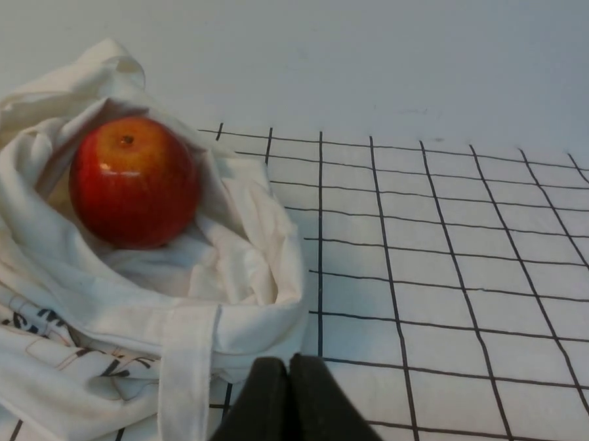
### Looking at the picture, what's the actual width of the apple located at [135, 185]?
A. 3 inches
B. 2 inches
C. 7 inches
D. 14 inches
A

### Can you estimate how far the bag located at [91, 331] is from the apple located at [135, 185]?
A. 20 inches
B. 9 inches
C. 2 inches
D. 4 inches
D

